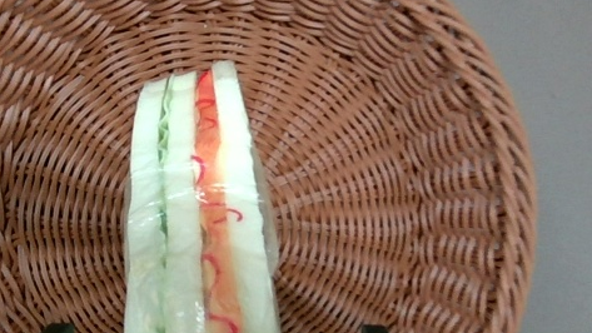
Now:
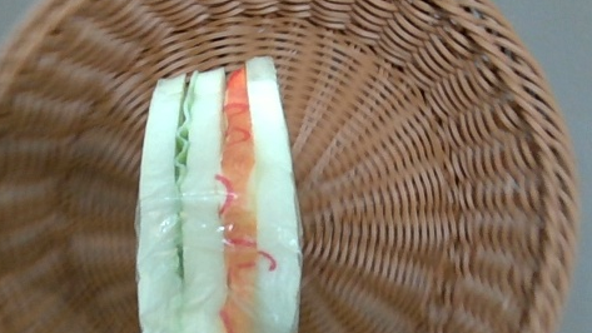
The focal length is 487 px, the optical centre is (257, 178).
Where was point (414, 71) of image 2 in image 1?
[363, 60]
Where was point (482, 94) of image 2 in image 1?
[430, 76]
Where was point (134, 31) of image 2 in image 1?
[72, 30]
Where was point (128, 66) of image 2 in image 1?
[68, 69]
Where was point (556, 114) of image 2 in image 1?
[503, 89]
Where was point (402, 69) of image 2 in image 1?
[350, 58]
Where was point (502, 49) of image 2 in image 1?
[445, 27]
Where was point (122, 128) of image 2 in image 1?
[65, 134]
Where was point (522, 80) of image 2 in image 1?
[467, 57]
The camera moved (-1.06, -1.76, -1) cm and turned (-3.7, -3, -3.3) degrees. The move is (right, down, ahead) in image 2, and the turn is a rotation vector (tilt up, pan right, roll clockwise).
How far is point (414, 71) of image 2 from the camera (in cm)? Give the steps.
Match in image 1: (363, 60)
Lens distortion: small
Corrected for the turn = (363, 60) rotated by (3.7, 3, 3.3) degrees = (400, 32)
Shift in y = 32 − 71 = -39 px
Pixels from centre = 32 − 178 = -146 px
Depth = (focal length × move down − pixels from centre × move ahead) ÷ shift = (487 × (-1.76) − (-146) × (-1)) ÷ (-39) = (-857.12 − 146) ÷ (-39) = -1003.12 ÷ (-39) = 25.7 cm
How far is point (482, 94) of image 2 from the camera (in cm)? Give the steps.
Match in image 1: (430, 76)
Lens distortion: small
Corrected for the turn = (430, 76) rotated by (3.7, 3, 3.3) degrees = (469, 52)
Shift in y = 52 − 94 = -42 px
Pixels from centre = 52 − 178 = -126 px
Depth = (focal length × move down − pixels from centre × move ahead) ÷ shift = (487 × (-1.76) − (-126) × (-1)) ÷ (-42) = (-857.12 − 126) ÷ (-42) = -983.12 ÷ (-42) = 23.4 cm
